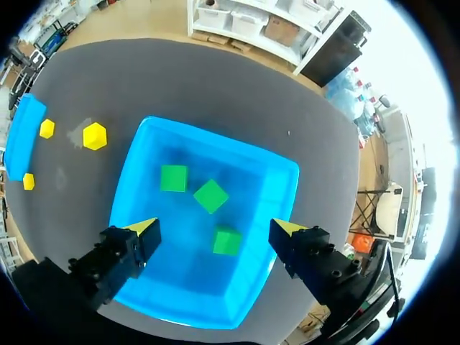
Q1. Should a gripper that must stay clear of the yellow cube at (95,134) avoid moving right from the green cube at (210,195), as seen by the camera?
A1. no

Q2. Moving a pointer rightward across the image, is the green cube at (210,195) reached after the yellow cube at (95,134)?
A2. yes

